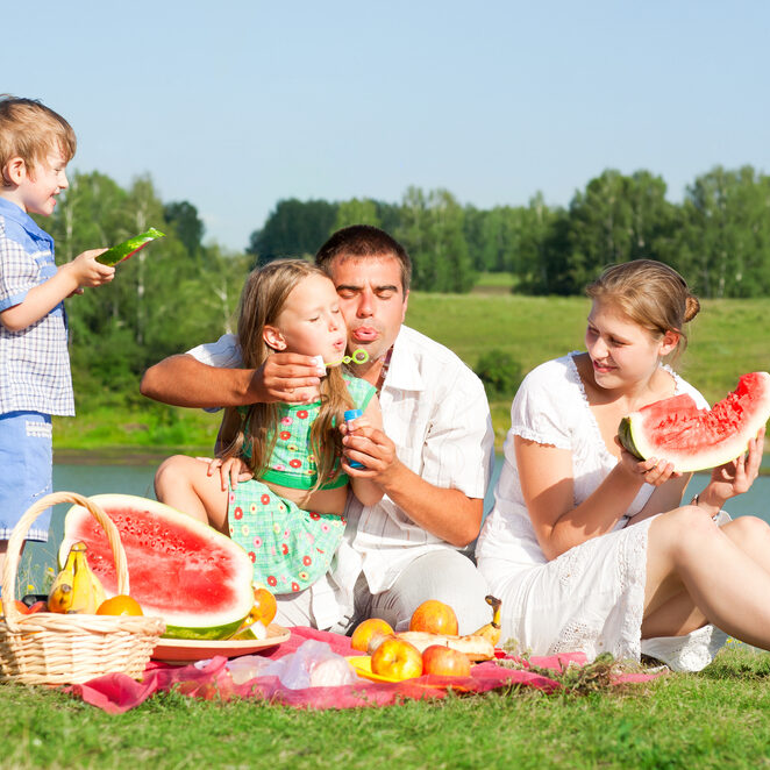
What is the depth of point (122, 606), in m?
3.652
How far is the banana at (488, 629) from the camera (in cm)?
440.6
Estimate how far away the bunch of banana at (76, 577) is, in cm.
364.6
